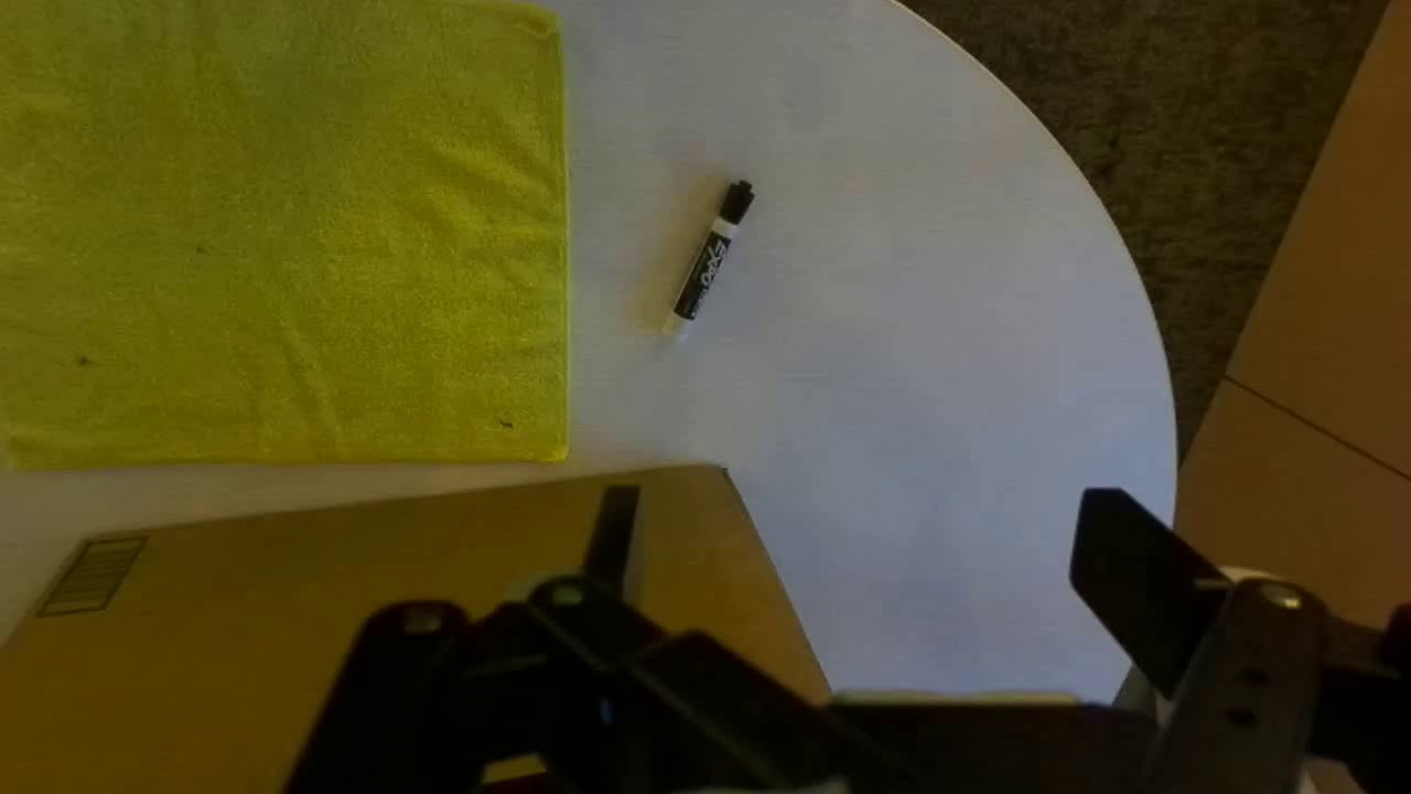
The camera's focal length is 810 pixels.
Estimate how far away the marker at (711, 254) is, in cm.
58.5
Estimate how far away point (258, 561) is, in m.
0.55
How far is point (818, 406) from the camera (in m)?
0.67
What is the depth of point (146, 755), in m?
0.41
